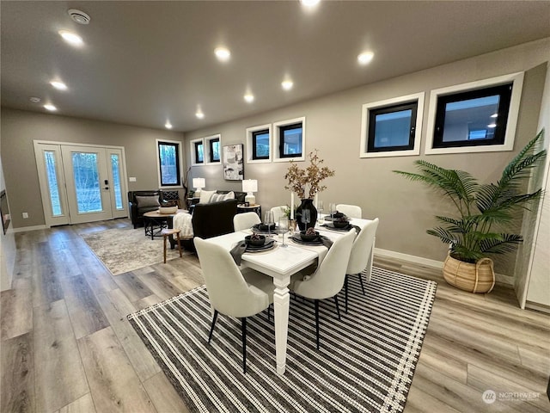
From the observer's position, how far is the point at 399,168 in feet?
10.5

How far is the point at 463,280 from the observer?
2.45 m

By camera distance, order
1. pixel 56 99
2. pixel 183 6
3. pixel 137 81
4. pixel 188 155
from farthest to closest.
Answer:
pixel 188 155, pixel 56 99, pixel 137 81, pixel 183 6

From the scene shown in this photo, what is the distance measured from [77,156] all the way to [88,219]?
171cm

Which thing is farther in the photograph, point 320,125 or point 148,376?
point 320,125

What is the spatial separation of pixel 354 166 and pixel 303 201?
2055 millimetres

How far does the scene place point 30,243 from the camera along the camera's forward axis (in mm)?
4117

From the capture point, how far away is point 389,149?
3342mm

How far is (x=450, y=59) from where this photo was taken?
8.63 feet

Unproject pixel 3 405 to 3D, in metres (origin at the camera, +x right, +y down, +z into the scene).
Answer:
(-1.60, 1.17, 1.25)

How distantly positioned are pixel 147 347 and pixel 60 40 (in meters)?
3.18

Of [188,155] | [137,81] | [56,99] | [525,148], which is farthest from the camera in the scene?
[188,155]

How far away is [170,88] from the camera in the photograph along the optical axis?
11.6 ft

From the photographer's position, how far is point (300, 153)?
445 centimetres

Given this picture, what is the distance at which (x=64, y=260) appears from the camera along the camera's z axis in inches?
133

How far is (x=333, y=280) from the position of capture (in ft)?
5.28

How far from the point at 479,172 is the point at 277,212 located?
259cm

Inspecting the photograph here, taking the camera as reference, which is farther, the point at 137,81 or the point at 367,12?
the point at 137,81

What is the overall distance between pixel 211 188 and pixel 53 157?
3.82 metres

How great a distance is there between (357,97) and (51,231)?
716 cm

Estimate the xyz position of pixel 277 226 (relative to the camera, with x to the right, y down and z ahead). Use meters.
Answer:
(0.02, 0.21, 2.21)

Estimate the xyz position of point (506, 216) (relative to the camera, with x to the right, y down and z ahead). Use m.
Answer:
(2.38, 0.10, 2.18)

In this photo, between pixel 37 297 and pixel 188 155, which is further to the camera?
pixel 188 155
